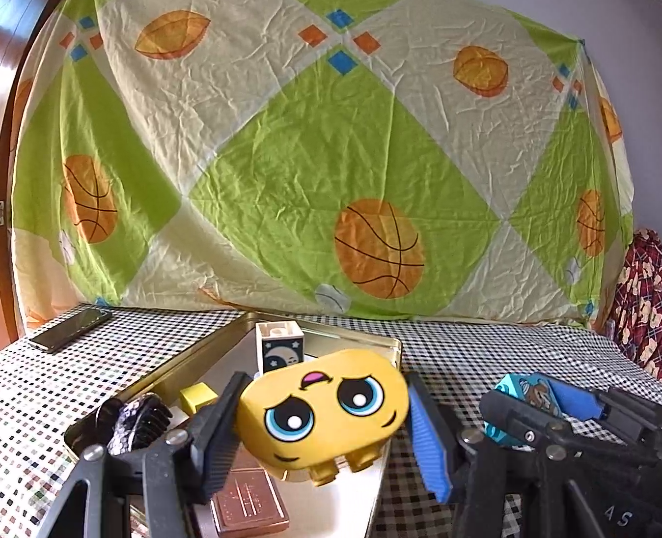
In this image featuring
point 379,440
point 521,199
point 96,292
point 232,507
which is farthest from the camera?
point 521,199

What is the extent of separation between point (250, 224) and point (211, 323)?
167 mm

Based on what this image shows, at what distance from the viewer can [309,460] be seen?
8.0cm

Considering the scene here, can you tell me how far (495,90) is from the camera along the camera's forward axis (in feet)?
1.431

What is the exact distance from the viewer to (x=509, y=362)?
0.388m

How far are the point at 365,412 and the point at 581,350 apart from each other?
0.598m

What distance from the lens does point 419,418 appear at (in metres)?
0.085

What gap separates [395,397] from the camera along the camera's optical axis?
96mm

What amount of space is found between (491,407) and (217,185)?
437 mm

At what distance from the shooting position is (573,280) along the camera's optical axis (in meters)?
0.528

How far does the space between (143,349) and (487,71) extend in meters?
0.740

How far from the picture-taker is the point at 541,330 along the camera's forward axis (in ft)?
1.675

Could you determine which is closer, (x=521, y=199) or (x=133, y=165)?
(x=133, y=165)

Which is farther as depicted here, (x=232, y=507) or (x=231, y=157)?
(x=231, y=157)

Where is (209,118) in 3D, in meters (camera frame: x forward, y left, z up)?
(0.392, 0.182, 0.236)

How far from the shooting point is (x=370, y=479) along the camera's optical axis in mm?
176

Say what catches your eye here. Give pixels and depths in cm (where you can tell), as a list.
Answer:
- yellow face brick [324,415]: 9.0 cm
- small yellow brick [199,398]
- gold tin [373,346]
- copper-coloured flat case [249,505]: 12.5 cm
- moon-print cube [280,347]: 19.8 cm
- black hair clip [136,419]: 14.7 cm

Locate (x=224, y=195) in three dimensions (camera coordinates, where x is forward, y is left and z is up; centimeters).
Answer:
(42.6, 16.0, 11.4)
